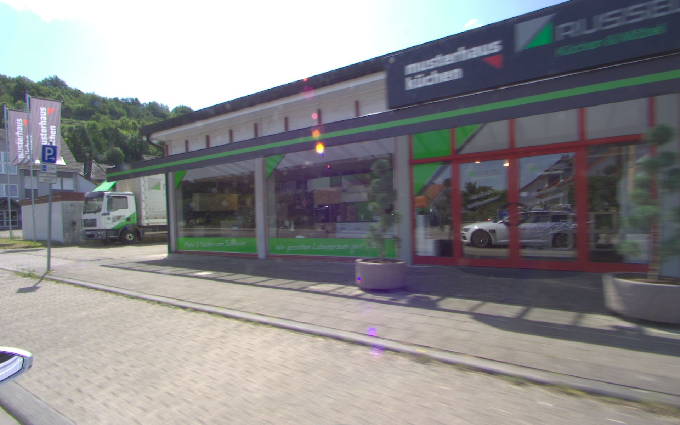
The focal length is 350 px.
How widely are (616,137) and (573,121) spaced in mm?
692

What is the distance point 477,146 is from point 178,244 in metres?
10.5

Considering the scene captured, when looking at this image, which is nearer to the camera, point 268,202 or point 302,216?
point 268,202

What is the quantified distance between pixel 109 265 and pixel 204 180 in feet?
15.6

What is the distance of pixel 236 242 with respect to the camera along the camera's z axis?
432 inches

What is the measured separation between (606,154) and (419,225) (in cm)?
594

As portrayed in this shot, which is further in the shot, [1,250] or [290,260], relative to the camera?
[1,250]

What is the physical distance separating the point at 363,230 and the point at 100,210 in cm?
1353

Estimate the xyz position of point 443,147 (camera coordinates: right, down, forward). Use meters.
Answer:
(2.21, -1.47, 7.40)

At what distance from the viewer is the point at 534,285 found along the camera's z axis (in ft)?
17.8

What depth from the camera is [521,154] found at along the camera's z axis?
6.65 meters

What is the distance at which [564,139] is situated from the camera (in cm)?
628

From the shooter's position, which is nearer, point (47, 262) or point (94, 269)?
point (94, 269)

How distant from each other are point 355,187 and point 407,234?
3.83m

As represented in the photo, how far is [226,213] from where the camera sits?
14.3 metres

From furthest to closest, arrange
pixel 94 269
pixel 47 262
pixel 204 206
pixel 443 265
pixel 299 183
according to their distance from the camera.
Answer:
pixel 299 183
pixel 204 206
pixel 47 262
pixel 94 269
pixel 443 265

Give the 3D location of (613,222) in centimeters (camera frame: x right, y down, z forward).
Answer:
(739, 9, 942)

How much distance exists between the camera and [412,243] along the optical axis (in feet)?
25.7

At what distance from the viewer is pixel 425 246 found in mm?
7842

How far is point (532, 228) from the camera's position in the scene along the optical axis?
10529 millimetres

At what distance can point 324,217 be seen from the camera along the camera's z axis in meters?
11.6

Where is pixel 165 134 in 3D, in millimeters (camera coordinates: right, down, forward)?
(-5919, -2749, 11737)

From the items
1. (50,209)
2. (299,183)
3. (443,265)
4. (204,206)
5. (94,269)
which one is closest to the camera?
(443,265)
